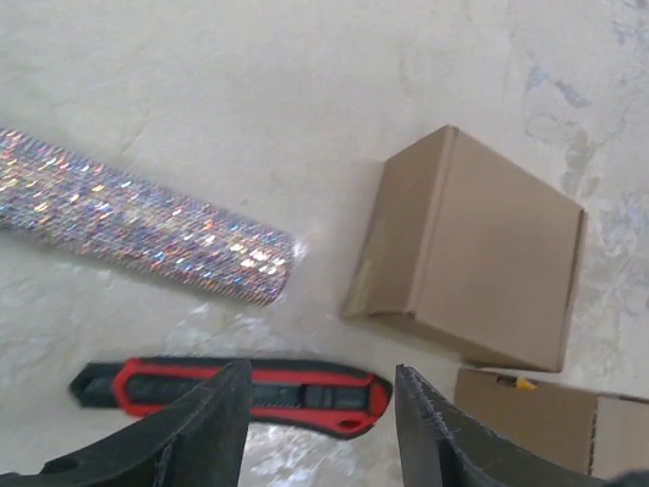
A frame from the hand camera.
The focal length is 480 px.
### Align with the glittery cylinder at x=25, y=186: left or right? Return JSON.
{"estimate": "left"}

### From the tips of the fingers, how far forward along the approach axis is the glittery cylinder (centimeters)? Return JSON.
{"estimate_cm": 7.0}

